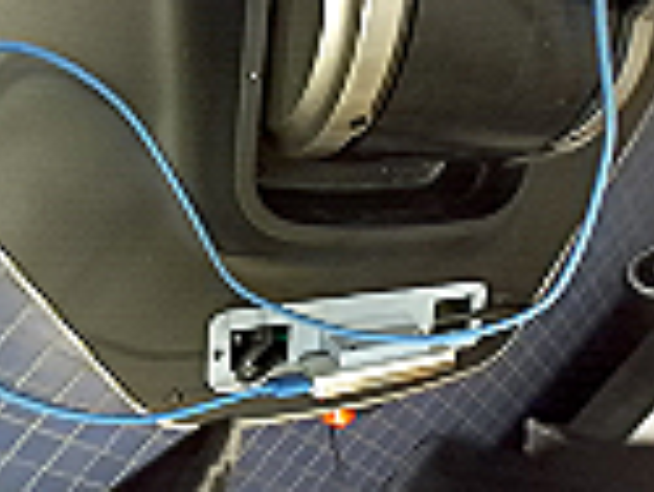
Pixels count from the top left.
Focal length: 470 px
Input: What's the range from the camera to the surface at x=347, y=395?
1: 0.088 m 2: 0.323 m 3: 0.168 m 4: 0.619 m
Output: 2
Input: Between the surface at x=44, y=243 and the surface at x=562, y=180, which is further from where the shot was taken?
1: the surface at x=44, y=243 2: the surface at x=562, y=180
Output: 2
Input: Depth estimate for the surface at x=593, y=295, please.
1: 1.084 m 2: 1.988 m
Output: 1
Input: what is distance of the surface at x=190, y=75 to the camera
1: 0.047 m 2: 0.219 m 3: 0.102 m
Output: 2
